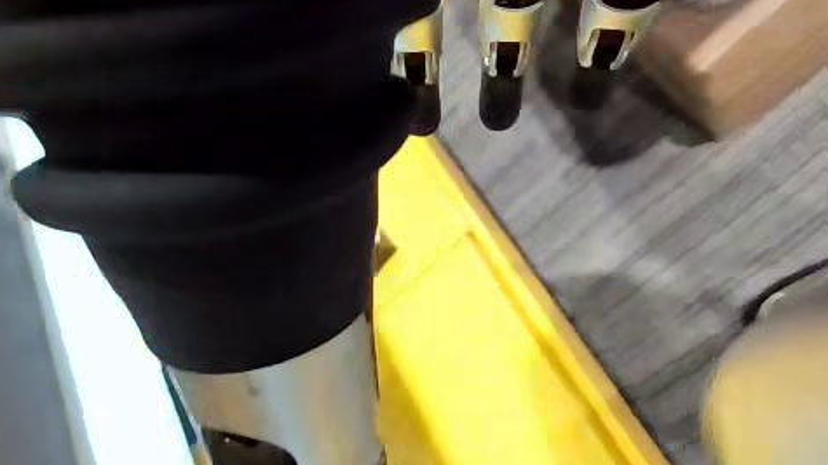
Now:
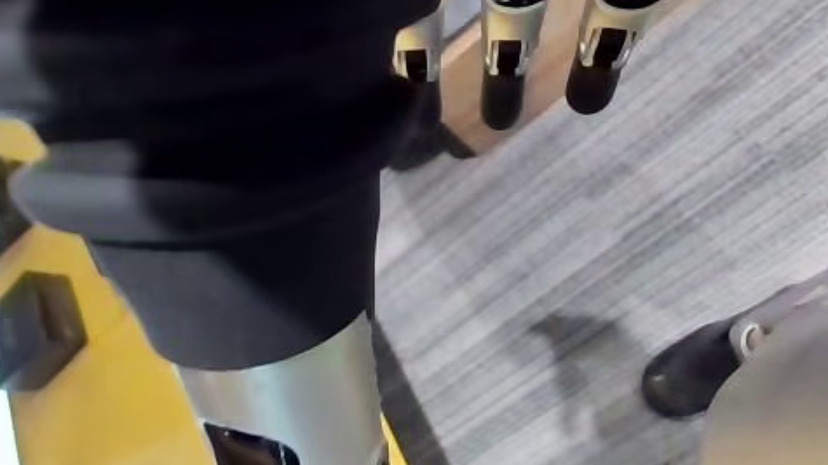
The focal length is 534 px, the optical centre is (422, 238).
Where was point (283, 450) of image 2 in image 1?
on the gripper
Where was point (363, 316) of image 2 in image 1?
on the gripper
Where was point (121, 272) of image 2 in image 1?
on the gripper
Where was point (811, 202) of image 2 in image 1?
out of view
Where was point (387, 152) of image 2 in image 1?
on the gripper
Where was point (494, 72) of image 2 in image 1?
on the gripper
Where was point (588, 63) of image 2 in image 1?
on the gripper
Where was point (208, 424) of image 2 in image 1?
on the gripper
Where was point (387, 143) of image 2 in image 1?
on the gripper
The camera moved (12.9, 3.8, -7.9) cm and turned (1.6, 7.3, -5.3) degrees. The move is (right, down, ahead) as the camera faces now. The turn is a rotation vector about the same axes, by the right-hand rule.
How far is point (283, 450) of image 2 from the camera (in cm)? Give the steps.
Match in image 1: it moves with the camera, so can't triangulate
Depth by eye ≈ 7.7 cm
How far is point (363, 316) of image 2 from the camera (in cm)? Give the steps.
Match in image 1: it moves with the camera, so can't triangulate
Depth by eye ≈ 7.6 cm
